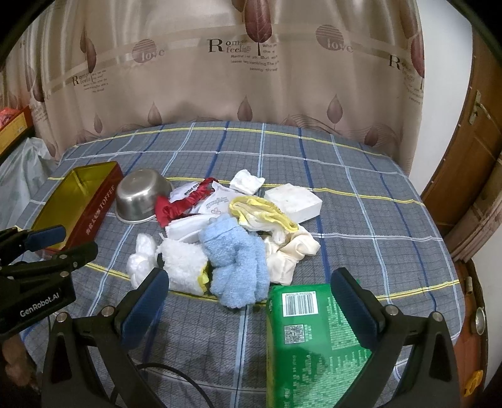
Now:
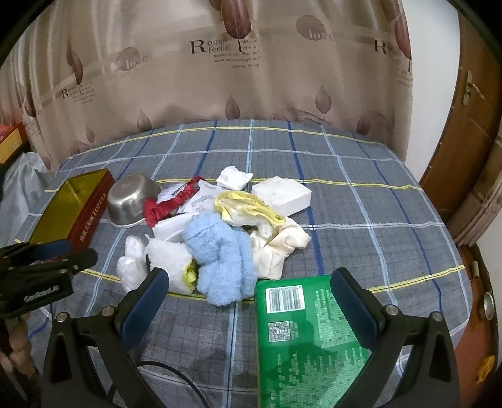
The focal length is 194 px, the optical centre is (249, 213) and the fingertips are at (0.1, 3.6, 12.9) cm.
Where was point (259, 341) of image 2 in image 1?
[275, 343]
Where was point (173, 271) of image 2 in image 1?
[189, 272]
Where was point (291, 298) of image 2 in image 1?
[305, 303]
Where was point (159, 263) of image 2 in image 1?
[174, 264]
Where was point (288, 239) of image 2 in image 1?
[300, 246]
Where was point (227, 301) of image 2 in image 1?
[243, 303]
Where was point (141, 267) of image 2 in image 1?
[152, 266]
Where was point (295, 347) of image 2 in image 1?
[308, 349]
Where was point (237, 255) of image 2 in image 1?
[253, 260]
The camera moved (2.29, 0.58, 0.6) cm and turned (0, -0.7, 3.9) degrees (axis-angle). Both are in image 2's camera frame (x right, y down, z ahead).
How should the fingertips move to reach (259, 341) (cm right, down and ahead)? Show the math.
Same point in image 1: (275, 343)
Lens distortion: too large to triangulate
Estimated depth ~ 12.9 cm
Right of the camera ~ 0.7 cm
Down from the camera ~ 10.2 cm
From the fingertips = (right, down, depth) - fingertips = (0.7, 10.2, 12.9) - (0.1, 3.6, 12.9) = (0.6, 6.6, 0.0) cm
Between the fingers? no
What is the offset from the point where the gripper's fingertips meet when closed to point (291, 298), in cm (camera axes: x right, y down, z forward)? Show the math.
Same point in image 1: (305, 303)
Lens distortion: too large to triangulate
Estimated depth ~ 14.8 cm
Right of the camera ~ 3.5 cm
Down from the camera ~ 7.1 cm
From the fingertips = (right, down, depth) - fingertips = (3.5, 7.1, 14.8) - (0.1, 3.6, 12.9) = (3.4, 3.5, 1.9) cm
Between the fingers? no
